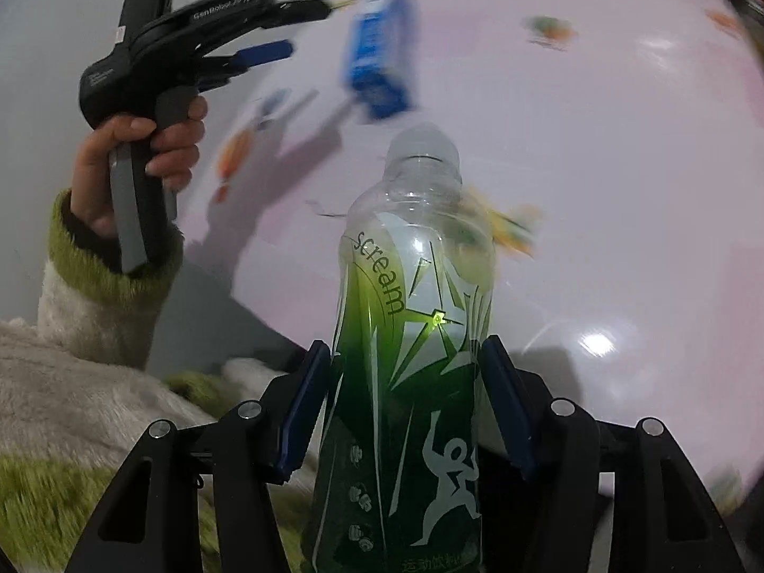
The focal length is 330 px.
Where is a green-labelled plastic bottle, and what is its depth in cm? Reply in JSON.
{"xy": [393, 529], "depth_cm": 7.4}
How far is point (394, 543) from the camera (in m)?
0.07
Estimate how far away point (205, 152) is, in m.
0.39
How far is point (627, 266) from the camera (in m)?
0.15
